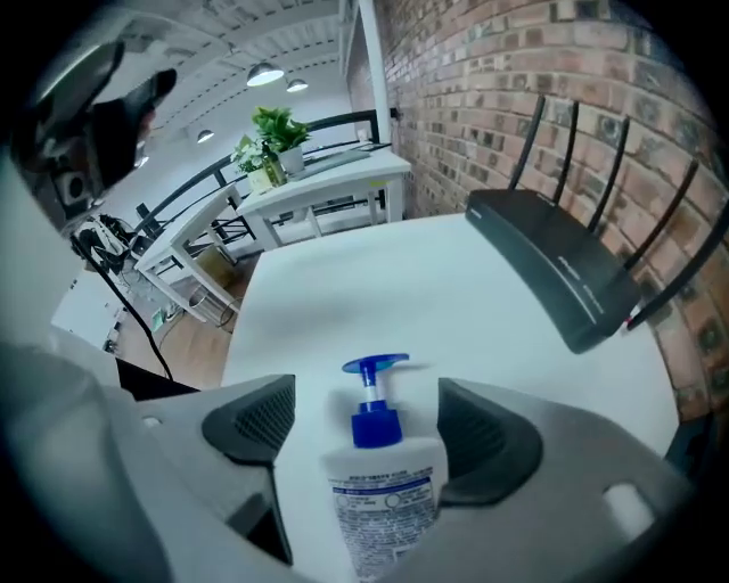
Find a desk. Give the pixel, then the depth in cm. x=376, y=295, 17.5 cm
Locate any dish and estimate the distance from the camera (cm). I don't see any dish in this image.
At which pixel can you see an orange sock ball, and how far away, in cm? I can't spot any orange sock ball.
